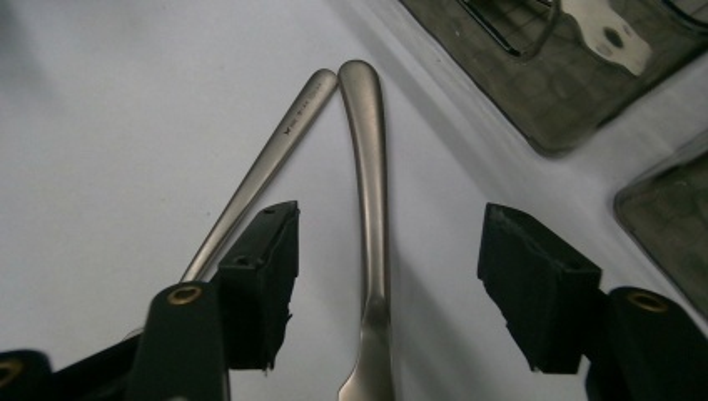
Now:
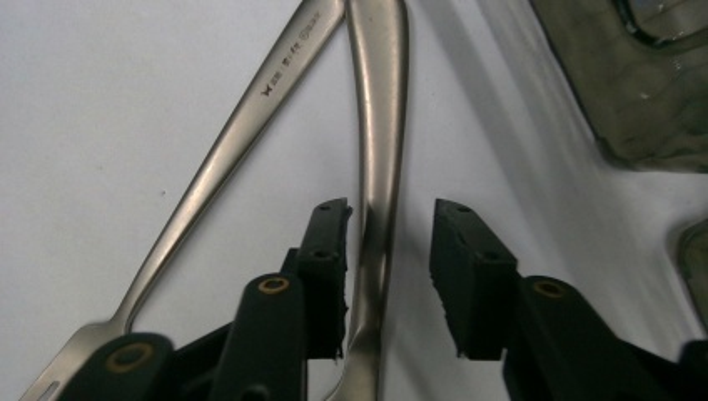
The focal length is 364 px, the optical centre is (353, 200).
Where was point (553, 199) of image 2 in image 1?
[509, 186]
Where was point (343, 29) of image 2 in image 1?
[337, 92]
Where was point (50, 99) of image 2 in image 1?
[132, 155]
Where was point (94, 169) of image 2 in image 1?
[156, 200]
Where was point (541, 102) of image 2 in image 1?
[482, 121]
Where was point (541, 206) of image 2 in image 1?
[501, 192]
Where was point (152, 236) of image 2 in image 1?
[196, 247]
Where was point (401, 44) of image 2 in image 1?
[377, 95]
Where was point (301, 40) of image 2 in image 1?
[309, 99]
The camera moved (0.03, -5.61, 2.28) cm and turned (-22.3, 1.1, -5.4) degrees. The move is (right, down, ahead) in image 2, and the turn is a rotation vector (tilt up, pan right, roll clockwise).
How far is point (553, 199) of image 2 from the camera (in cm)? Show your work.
Match in image 1: (509, 186)
Lens distortion: small
Without the rotation = (509, 186) rotated by (22.3, -1.1, 5.4) degrees = (522, 52)
Disparity in y = 52 - 199 = -147 px
Pixels from centre = 52 - 200 = -148 px
Depth = (focal length * move down - pixels from centre * move ahead) / disparity = (364 * (-5.61) - (-148) * 2.28) / (-147) = (-2042.04 - (-337.44)) / (-147) = -1704.6 / (-147) = 11.6 cm
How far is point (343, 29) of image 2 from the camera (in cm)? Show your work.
Match in image 1: (337, 92)
Lens distortion: small
Without the rotation = (337, 92) rotated by (22.3, -1.1, 5.4) degrees = (346, -95)
Disparity in y = -95 - 29 = -124 px
Pixels from centre = -95 - 200 = -295 px
Depth = (focal length * move down - pixels from centre * move ahead) / disparity = (364 * (-5.61) - (-295) * 2.28) / (-124) = (-2042.04 - (-672.6)) / (-124) = -1369.44 / (-124) = 11.0 cm
